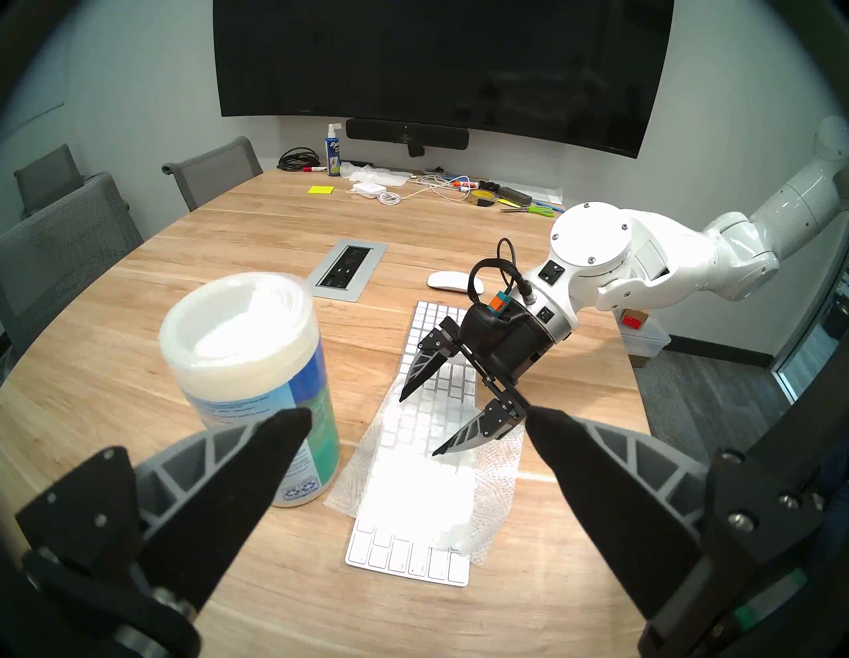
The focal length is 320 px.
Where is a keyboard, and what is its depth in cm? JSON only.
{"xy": [414, 515], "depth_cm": 30.9}
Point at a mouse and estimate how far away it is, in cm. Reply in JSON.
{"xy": [455, 282], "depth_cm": 64.0}
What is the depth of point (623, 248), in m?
0.272
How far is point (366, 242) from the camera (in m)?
0.773
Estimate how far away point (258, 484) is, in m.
0.081
